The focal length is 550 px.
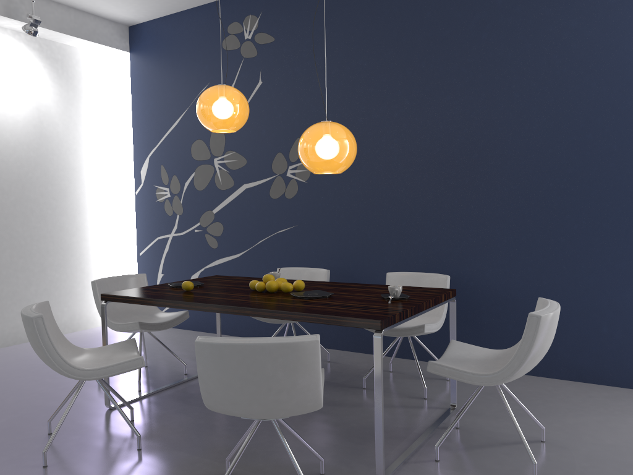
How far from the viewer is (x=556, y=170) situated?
4.05m

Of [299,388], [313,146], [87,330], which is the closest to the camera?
[299,388]

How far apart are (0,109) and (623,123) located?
5553mm

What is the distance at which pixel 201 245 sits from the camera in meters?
5.97

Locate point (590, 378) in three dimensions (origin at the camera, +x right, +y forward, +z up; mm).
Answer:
(1997, 4002, -1031)

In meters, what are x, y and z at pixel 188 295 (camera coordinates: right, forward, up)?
(-0.81, 3.48, -0.37)

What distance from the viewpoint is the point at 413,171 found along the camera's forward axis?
464cm

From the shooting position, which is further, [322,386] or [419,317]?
[419,317]

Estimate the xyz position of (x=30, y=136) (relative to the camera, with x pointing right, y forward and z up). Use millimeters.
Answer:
(-2984, 5722, 1055)

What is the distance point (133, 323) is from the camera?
13.2ft

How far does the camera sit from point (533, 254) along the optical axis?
416 cm

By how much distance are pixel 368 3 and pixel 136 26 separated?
118 inches

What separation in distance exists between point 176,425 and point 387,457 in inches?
52.4

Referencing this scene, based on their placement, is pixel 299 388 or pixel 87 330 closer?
pixel 299 388

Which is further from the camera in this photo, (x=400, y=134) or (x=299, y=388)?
(x=400, y=134)

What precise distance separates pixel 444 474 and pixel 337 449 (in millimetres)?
594

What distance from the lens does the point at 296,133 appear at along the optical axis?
5.24m

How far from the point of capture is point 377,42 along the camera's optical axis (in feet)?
15.6

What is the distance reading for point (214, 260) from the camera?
588cm

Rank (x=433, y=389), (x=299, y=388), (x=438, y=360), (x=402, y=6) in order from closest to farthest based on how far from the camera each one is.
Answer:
(x=299, y=388) < (x=438, y=360) < (x=433, y=389) < (x=402, y=6)

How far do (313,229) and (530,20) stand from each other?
250 centimetres

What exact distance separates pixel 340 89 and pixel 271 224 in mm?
1469

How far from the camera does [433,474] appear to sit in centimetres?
268
